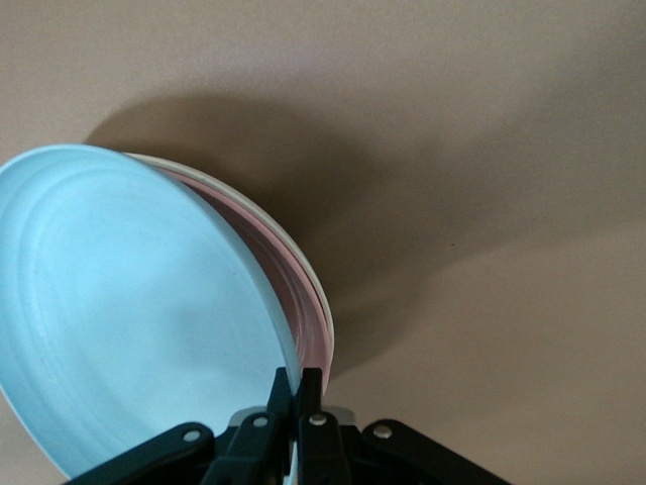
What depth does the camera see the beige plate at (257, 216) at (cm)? 15.9 centimeters
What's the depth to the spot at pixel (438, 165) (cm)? 17.4 centimeters
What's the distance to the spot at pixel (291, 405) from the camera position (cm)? 13.3 centimeters
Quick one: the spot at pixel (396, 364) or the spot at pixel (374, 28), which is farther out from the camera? the spot at pixel (396, 364)
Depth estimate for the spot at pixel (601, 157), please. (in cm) 16.1 centimeters
